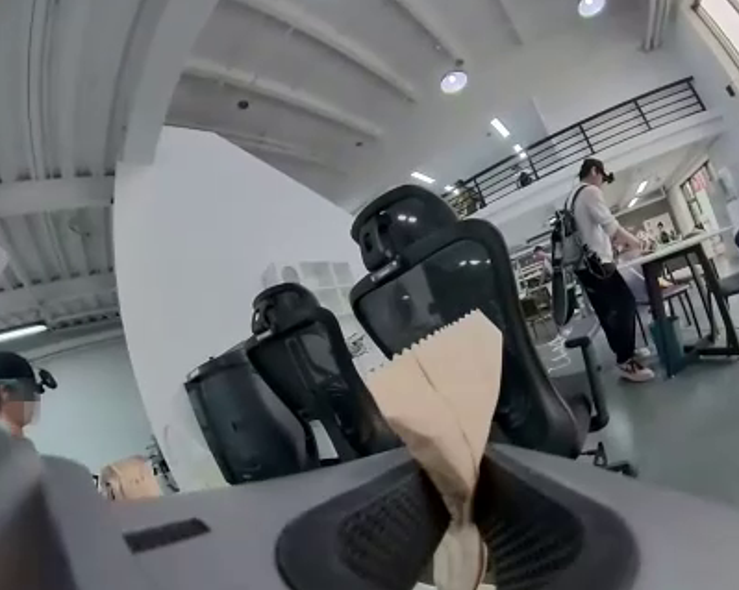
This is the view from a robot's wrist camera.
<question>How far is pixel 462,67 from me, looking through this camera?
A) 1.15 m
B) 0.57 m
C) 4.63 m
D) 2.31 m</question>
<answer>C) 4.63 m</answer>
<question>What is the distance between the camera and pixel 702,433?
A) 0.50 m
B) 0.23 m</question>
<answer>A) 0.50 m</answer>
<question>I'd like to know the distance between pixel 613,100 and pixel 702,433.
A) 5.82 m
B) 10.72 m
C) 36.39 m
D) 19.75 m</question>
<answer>A) 5.82 m</answer>
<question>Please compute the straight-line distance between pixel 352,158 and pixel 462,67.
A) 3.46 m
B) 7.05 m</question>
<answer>A) 3.46 m</answer>
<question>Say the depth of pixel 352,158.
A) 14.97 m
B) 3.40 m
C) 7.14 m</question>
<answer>C) 7.14 m</answer>
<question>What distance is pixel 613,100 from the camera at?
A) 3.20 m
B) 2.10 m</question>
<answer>A) 3.20 m</answer>
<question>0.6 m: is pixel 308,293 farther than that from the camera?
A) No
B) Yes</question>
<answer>B) Yes</answer>
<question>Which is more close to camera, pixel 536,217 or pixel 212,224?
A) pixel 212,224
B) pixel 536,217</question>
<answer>A) pixel 212,224</answer>
